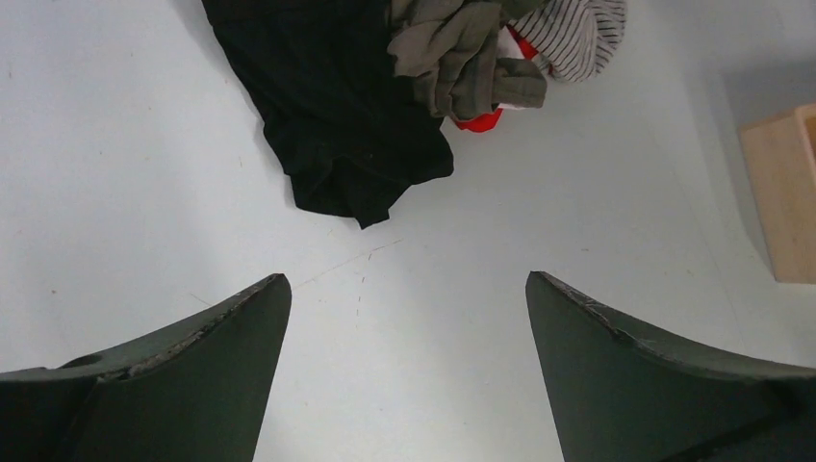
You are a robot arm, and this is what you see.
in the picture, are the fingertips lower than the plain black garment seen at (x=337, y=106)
Yes.

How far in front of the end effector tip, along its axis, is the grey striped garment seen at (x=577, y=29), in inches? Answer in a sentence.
The along-axis distance from the fingertips to the grey striped garment seen at (x=577, y=29) works out to 9.5 inches.

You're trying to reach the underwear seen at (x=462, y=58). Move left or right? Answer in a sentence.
Relative to my fingers, the underwear seen at (x=462, y=58) is on my right.

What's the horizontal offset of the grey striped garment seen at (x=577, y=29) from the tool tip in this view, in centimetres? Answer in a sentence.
Centering the tool tip on the grey striped garment seen at (x=577, y=29) calls for a sideways translation of 13.1 centimetres to the right.

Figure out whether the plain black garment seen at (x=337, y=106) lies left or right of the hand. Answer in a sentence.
With the gripper as reference, the plain black garment seen at (x=337, y=106) sits to the left.

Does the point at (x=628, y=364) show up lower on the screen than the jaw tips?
Yes.

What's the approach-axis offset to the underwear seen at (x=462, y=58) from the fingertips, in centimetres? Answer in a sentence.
Moving straight along its axis, the tool tip reaches the level of the underwear seen at (x=462, y=58) after 18.9 centimetres.

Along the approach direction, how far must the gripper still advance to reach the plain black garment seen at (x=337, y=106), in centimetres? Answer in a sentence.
The forward distance from the fingertips along the gripper's axis to the plain black garment seen at (x=337, y=106) is 19.0 centimetres.

